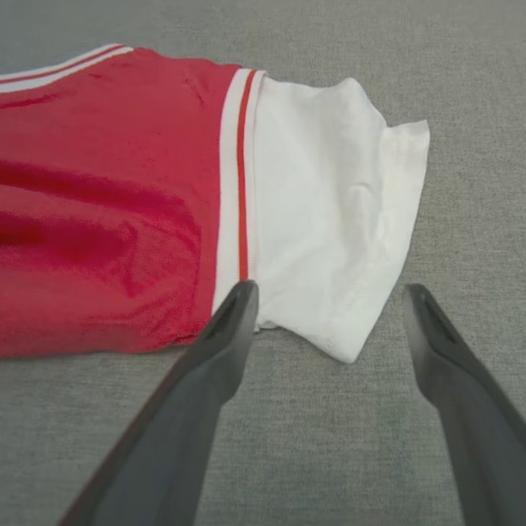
(1) Is the white sleeve seen at x=338, y=171 narrow enough for the jaws at an opening of 0.13 m? Return a boolean.
Solution: True
(2) If the robot picked up the white sleeve seen at x=338, y=171, which horizontal direction would it need to carry it to reach the garment seen at x=84, y=187?
Solution: Left
